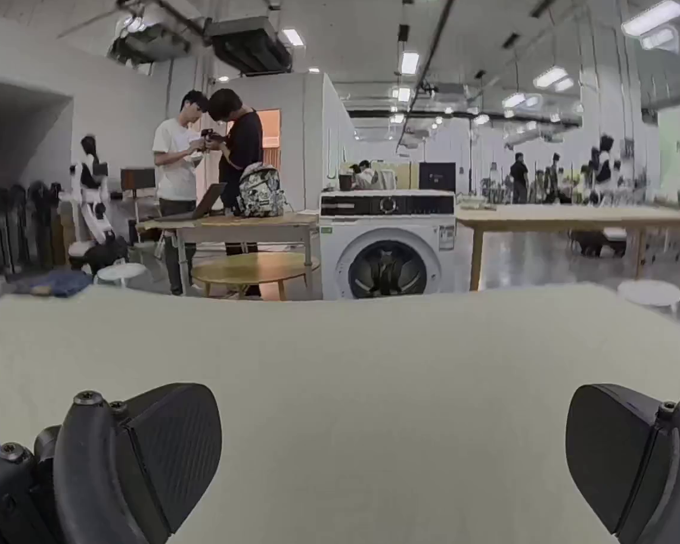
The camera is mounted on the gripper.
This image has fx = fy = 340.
[request] Where along the depth axis is the point at (134, 93), counting from the camera in m? Tell me briefly.
[reply] Maybe 4.83 m.
[request] Where along the depth axis is the point at (273, 516), counting from the camera in m? Tell me briefly.
[reply] Maybe 0.31 m.
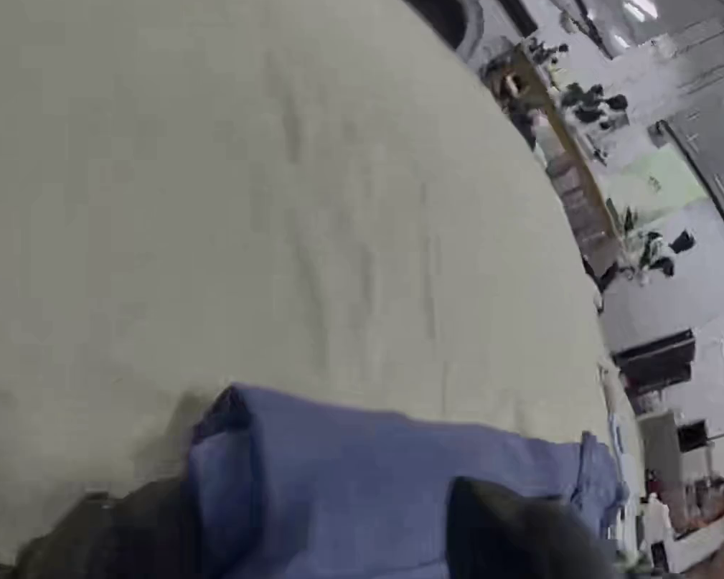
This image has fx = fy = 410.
[request] Where along the depth axis is the point at (656, 367), counting from the camera in m? Tell me briefly.
[reply] Maybe 5.30 m.
[request] Where along the depth axis is the point at (434, 321), counting from the camera in m? Tell me briefly.
[reply] Maybe 0.31 m.
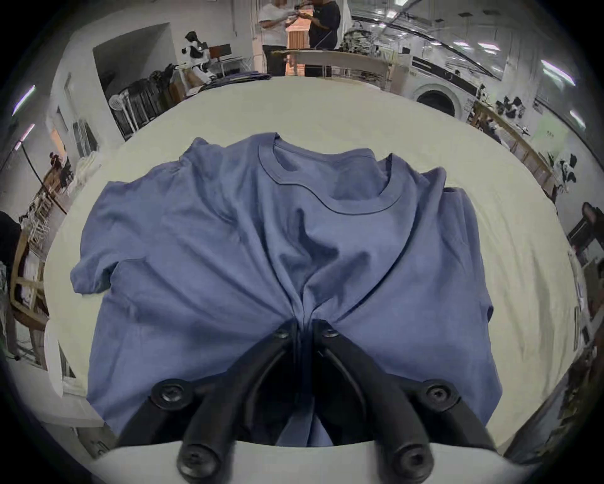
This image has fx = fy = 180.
[request] Where along the depth axis is the point at (396, 128), counting from the camera in m? Tell me briefly.
[reply] Maybe 0.29 m.
[request] Where along the depth axis is the point at (232, 94), counting from the camera in m? Tell me briefly.
[reply] Maybe 0.41 m.
